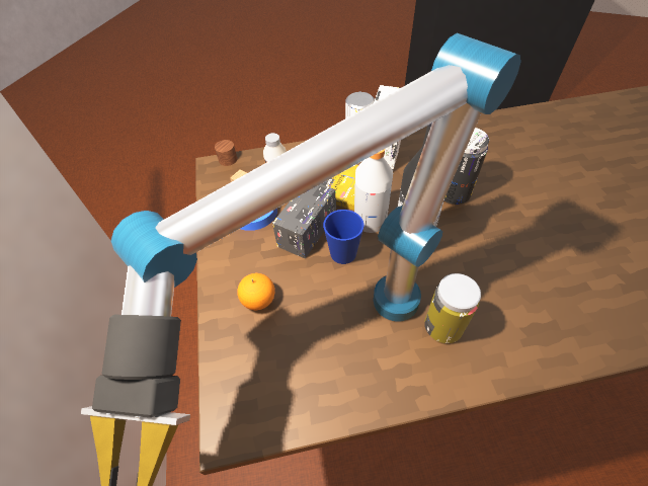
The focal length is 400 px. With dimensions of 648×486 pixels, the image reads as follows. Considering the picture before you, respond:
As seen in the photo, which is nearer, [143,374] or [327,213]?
[143,374]

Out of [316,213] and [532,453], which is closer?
[316,213]

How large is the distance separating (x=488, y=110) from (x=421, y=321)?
0.39m

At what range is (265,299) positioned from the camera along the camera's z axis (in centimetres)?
68.0

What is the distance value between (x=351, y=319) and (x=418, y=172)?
311 mm

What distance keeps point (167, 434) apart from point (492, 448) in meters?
1.21

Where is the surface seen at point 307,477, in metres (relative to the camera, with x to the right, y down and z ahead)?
(-0.052, 0.724, 1.223)

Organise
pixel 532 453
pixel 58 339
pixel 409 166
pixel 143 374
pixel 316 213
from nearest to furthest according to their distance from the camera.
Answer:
pixel 143 374, pixel 409 166, pixel 316 213, pixel 58 339, pixel 532 453

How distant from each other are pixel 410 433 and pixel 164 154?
185.9 cm

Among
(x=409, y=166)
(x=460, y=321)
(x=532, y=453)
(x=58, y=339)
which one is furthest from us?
(x=532, y=453)

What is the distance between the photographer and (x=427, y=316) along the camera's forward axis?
2.150ft

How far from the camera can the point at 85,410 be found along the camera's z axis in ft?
1.31

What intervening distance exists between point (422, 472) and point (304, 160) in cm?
118.3

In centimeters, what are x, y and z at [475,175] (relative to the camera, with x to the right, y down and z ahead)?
(30.2, -13.4, 79.0)

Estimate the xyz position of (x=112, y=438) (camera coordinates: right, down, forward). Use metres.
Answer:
(-0.207, 0.192, 0.389)

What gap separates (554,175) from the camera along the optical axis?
2.951ft

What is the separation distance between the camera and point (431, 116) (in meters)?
0.41

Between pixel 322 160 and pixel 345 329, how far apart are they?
370 mm

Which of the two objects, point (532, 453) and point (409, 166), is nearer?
point (409, 166)

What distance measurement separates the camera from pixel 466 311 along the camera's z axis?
0.58 m

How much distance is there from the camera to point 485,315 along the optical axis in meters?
0.69

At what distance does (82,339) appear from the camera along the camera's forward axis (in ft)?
2.99

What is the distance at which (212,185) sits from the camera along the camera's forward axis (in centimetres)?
91.9
